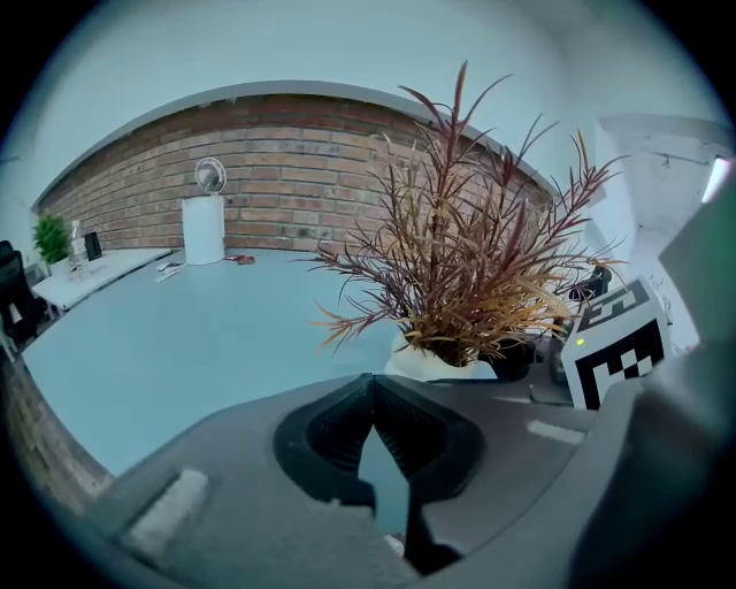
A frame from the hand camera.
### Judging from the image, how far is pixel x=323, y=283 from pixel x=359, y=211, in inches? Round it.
16 in

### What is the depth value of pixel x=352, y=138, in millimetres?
561 mm

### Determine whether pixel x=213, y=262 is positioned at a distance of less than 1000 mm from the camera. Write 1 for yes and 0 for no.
1

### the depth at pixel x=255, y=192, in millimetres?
579 mm

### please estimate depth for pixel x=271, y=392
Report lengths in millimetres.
165 mm

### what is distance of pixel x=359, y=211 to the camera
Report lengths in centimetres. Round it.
69 cm

